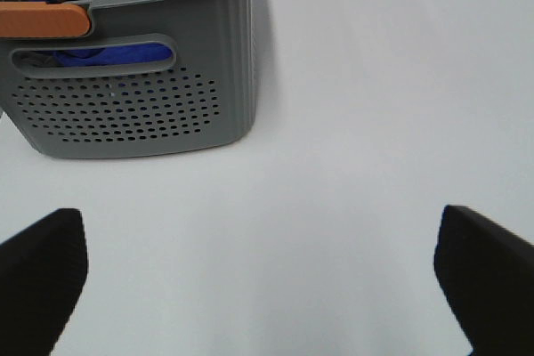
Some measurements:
Gripper direction (vertical, image) to get away from the orange handle: down.
To sit at the horizontal centre of the frame, the blue cloth at pixel column 149, row 52 should move right.
For the grey perforated basket at pixel column 189, row 101 to line up with the gripper, a person would need to move it in this view to the right.
Side of the orange handle the gripper is on (as seen in the image): right
Vertical direction in the photo, the orange handle to the grey perforated basket at pixel column 189, row 101: down.
